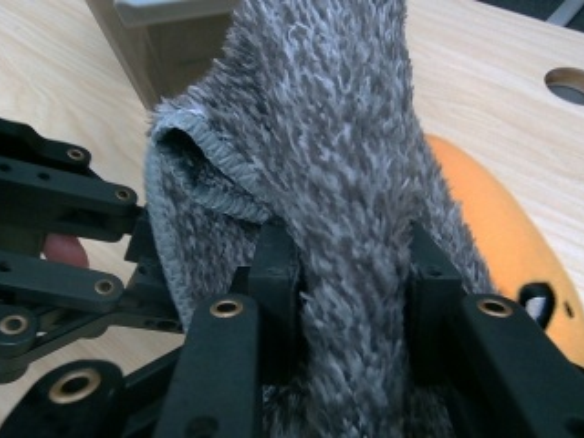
Looking at point <480, 83> and the grey fluffy cloth near <329, 137>, the camera sits closer to the grey fluffy cloth near <329, 137>.
Looking at point <570, 369> and point <415, 334>, the camera sits closer to point <570, 369>.
Looking at point <431, 214> and point <371, 177>, the camera sits closer to point <371, 177>.
